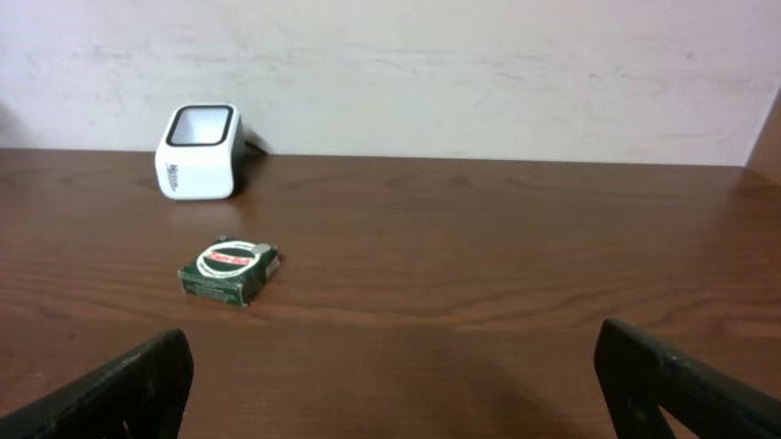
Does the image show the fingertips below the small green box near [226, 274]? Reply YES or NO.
YES.
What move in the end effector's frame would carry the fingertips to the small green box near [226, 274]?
Left by 0.135 m, down by 0.108 m, forward by 0.206 m.
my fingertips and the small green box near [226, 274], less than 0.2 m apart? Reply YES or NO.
NO.
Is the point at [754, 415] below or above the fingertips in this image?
Below.
